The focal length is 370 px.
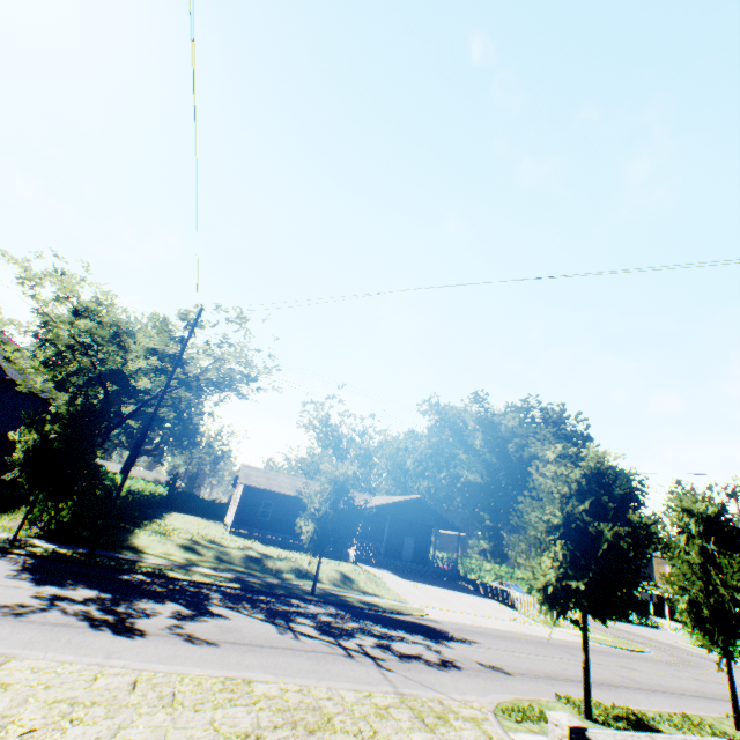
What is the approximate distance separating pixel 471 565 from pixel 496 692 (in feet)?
183

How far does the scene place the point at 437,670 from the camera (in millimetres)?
10680

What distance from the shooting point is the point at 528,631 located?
20547 millimetres

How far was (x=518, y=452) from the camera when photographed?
236 ft

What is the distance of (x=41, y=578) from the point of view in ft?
36.5

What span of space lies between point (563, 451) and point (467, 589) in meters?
25.0

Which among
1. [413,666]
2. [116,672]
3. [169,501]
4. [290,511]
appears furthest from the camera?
[169,501]

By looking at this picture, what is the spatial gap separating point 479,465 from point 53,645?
251ft

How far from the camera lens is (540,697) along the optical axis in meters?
9.98

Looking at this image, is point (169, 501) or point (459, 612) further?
point (169, 501)

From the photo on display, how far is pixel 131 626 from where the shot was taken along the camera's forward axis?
893 cm

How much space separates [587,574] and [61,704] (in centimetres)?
1080

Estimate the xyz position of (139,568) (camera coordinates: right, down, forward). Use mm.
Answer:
(-9274, 7972, 14875)

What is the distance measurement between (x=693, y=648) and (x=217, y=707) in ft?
133

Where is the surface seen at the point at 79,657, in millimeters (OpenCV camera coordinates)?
(-5391, 5327, 6859)

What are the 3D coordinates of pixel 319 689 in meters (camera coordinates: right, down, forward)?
(-1.05, 6.65, 7.70)

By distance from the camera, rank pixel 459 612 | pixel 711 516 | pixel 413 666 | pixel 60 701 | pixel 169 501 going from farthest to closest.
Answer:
pixel 169 501 > pixel 459 612 > pixel 711 516 > pixel 413 666 > pixel 60 701

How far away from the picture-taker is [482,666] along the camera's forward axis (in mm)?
12117

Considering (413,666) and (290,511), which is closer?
(413,666)

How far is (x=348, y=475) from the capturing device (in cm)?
1872

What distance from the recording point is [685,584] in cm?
1264

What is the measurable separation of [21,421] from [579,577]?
38.0m

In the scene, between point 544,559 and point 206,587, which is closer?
point 544,559
